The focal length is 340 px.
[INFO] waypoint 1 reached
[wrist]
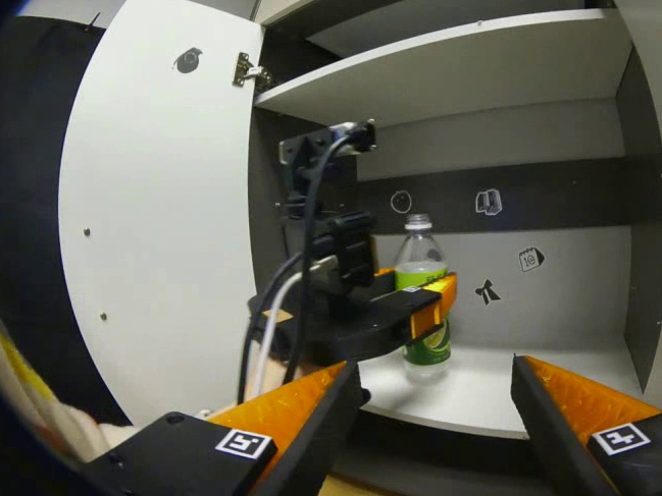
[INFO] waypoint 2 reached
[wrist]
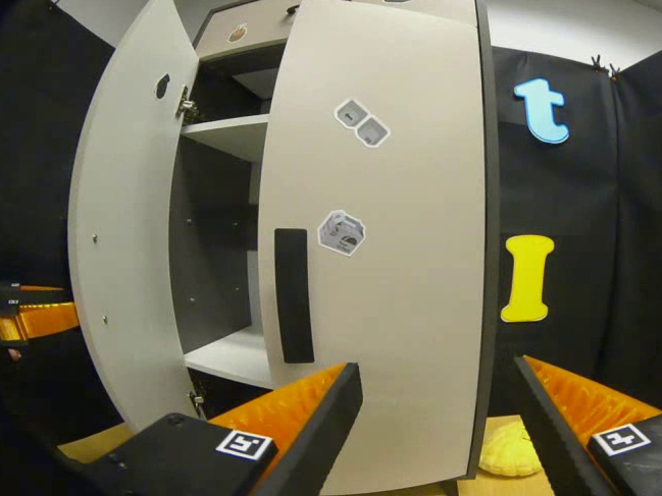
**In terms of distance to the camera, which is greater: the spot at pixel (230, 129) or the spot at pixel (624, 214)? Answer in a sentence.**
Checking the spot at pixel (230, 129) against the spot at pixel (624, 214), the farther from the camera turns out to be the spot at pixel (624, 214).

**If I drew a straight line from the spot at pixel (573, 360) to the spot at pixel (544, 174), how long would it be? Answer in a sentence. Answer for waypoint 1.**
A string stretched from the spot at pixel (573, 360) to the spot at pixel (544, 174) would measure 12.9 inches.

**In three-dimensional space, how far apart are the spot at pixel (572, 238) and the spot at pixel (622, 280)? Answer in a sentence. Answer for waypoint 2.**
The 3D distance between the spot at pixel (572, 238) and the spot at pixel (622, 280) comes to 10.4 inches.

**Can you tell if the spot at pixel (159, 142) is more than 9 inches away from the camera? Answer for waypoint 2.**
yep

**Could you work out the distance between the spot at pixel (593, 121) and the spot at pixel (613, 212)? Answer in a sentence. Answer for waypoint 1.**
The direct distance between the spot at pixel (593, 121) and the spot at pixel (613, 212) works out to 6.5 inches.

